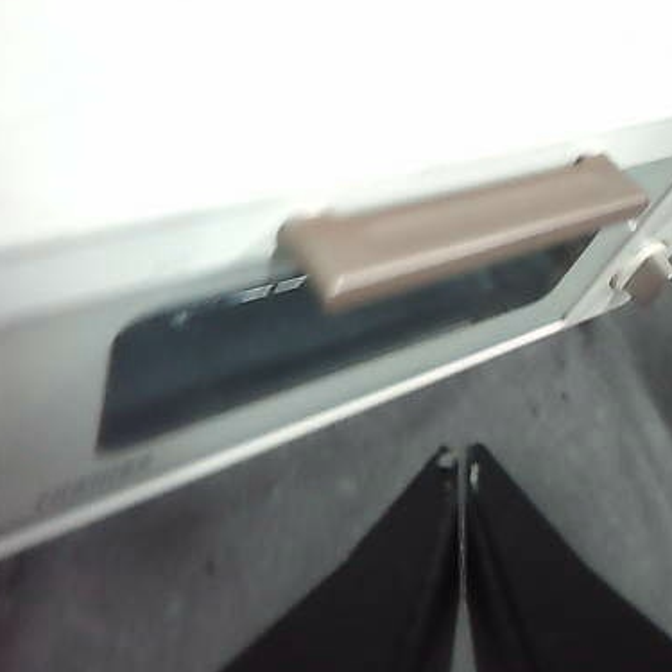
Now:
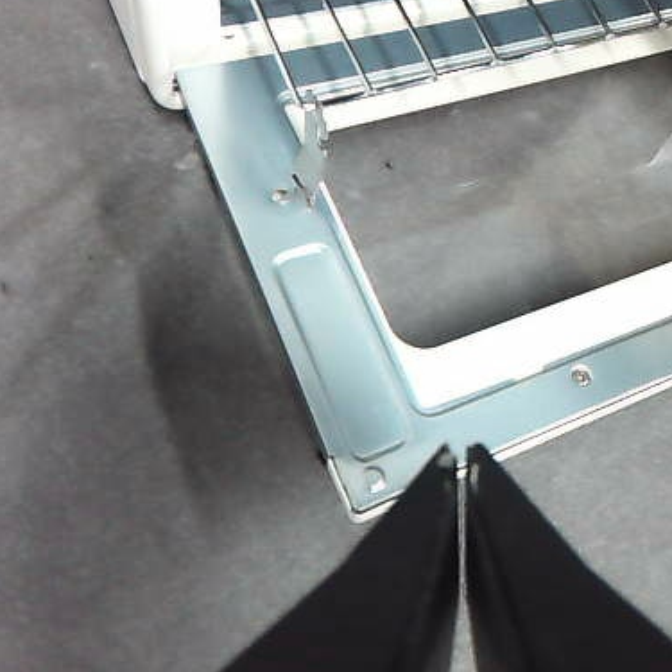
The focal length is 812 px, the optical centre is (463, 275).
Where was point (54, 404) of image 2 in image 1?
out of view
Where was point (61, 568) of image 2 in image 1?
out of view
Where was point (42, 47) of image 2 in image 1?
out of view
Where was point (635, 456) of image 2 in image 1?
out of view
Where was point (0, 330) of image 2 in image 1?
out of view
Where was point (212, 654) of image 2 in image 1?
out of view
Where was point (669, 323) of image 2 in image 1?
out of view
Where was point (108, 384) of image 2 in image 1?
out of view
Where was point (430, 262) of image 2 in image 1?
hidden
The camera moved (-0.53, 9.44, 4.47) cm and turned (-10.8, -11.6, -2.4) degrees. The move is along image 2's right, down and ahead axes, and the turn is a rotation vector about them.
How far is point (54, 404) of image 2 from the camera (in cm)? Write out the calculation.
In image 1: out of view, so can't triangulate
Depth ≈ 26.1 cm
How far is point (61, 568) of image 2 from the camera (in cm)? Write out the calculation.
In image 1: out of view, so can't triangulate
Depth ≈ 24.1 cm
